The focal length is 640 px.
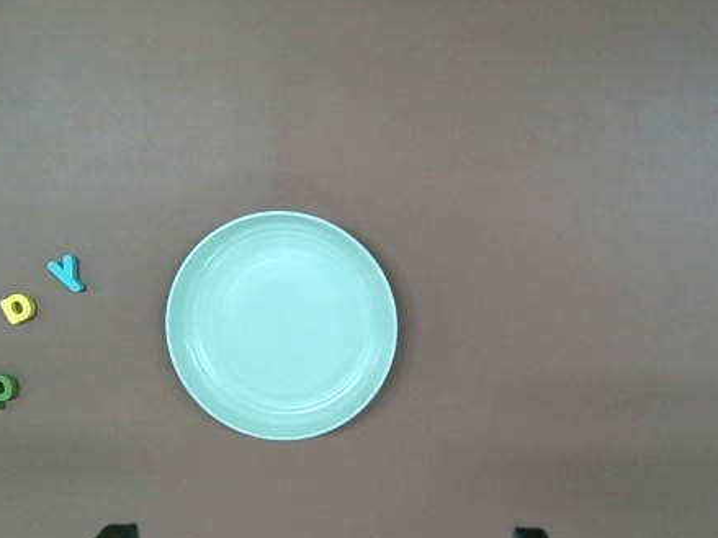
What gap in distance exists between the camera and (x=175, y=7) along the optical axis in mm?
556

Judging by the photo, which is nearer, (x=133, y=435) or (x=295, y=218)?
(x=295, y=218)

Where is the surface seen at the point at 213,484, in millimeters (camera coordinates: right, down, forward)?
(-136, 202, 582)

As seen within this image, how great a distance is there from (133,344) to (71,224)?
0.392 ft

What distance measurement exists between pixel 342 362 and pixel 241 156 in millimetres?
201

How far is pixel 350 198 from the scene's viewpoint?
1.832ft

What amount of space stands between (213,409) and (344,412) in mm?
116

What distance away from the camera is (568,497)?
22.25 inches

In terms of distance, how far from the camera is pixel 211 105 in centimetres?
55.9

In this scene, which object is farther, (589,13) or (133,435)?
(133,435)

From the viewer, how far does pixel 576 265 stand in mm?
552

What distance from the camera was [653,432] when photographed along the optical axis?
55.8cm

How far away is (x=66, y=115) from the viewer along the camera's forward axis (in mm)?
566

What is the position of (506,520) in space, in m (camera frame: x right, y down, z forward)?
(0.137, 0.234, 0.569)

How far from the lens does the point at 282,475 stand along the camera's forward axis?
1.895 feet

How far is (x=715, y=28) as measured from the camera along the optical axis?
1.754 ft

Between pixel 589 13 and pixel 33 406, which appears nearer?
pixel 589 13

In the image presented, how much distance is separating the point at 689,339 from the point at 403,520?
0.307 metres

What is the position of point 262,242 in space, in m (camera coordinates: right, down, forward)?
(-0.084, -0.022, 0.556)

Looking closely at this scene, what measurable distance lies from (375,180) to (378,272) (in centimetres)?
8.2

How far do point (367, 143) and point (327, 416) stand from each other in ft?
0.793
